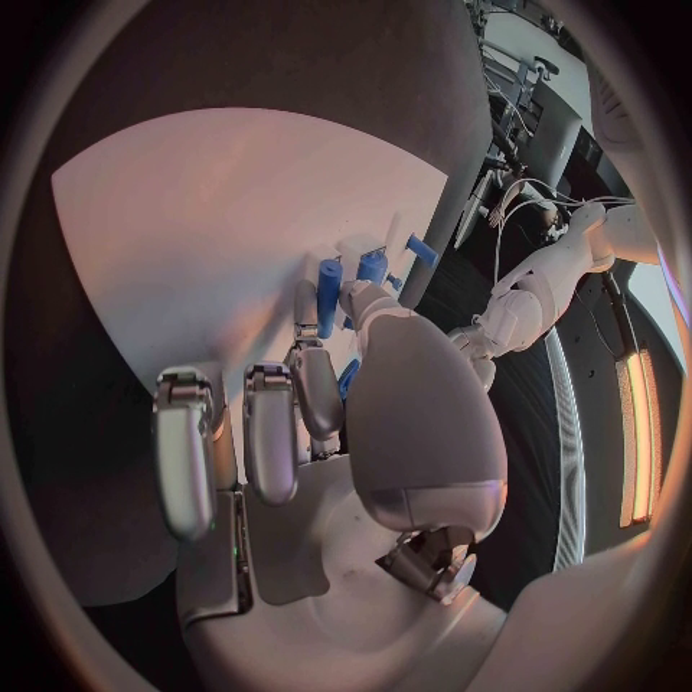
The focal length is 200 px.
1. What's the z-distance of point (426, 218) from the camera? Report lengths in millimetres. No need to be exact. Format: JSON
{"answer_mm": 256}
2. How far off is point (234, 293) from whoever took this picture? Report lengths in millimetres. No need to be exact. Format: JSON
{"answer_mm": 91}
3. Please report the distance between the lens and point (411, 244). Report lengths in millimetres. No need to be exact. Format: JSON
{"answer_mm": 230}
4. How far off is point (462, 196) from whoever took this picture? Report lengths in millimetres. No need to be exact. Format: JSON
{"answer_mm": 397}
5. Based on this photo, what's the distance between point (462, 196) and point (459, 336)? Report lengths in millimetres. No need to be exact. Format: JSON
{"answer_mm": 327}
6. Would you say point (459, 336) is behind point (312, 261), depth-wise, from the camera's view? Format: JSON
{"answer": true}
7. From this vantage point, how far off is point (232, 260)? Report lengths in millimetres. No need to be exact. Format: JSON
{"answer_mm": 81}
